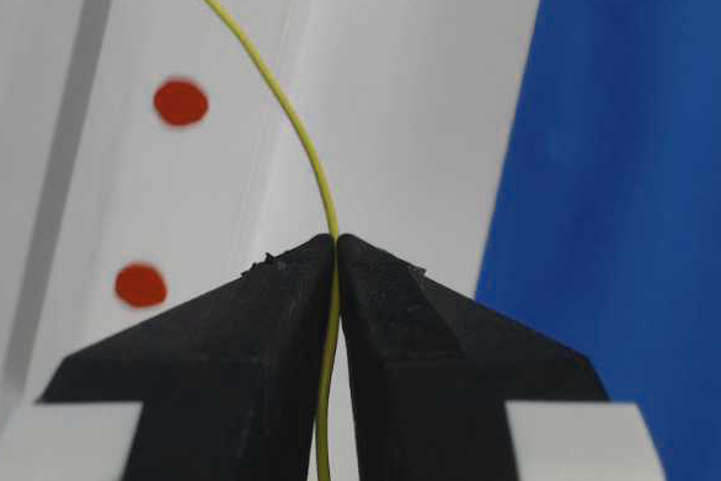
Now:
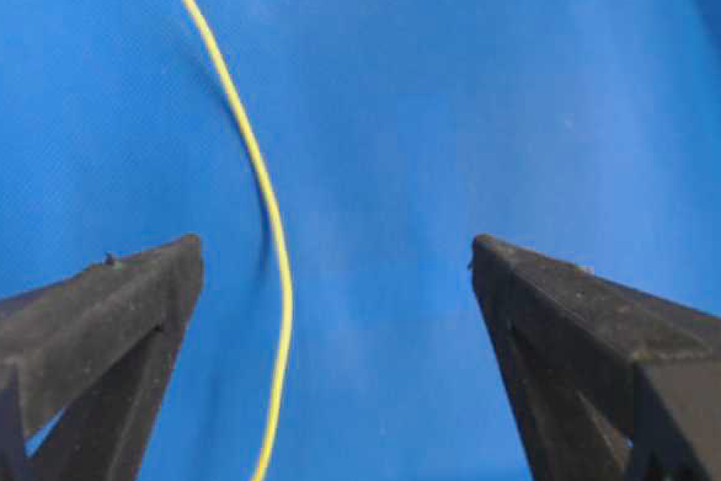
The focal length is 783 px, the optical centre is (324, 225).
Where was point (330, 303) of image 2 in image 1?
out of view
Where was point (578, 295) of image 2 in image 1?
on the gripper
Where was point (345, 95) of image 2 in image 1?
out of view
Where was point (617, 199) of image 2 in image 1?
out of view
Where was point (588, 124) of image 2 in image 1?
out of view
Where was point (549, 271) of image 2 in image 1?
on the gripper
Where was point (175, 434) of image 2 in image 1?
out of view
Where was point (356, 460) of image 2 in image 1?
out of view
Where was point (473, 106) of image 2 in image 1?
out of view
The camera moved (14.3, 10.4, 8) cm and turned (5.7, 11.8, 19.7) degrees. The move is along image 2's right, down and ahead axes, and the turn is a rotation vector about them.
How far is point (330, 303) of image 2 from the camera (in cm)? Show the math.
Same point in image 1: out of view, so can't triangulate
Estimated depth: about 23.6 cm
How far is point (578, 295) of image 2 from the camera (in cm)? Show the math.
Same point in image 1: it moves with the camera, so can't triangulate
Estimated depth: about 10.8 cm
